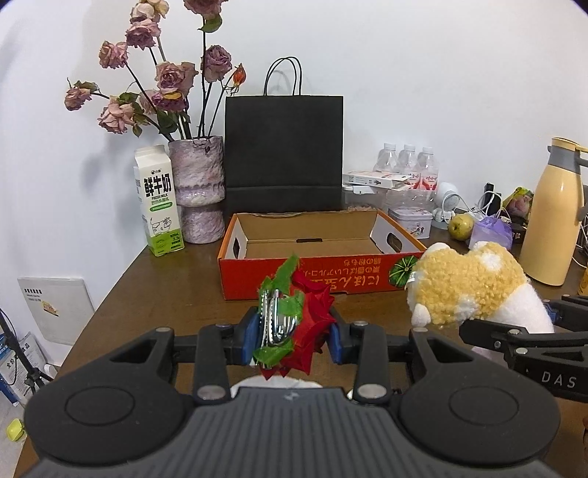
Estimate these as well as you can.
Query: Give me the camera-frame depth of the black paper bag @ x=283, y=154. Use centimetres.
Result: 56.0 cm
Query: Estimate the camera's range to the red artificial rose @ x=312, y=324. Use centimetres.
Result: 12.0 cm
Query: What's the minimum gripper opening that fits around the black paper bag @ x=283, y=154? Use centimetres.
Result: 25.3 cm
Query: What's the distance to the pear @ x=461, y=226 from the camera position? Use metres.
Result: 0.592 m
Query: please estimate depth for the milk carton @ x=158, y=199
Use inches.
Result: 20.3 in
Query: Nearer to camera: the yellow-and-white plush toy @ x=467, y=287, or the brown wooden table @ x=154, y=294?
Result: the yellow-and-white plush toy
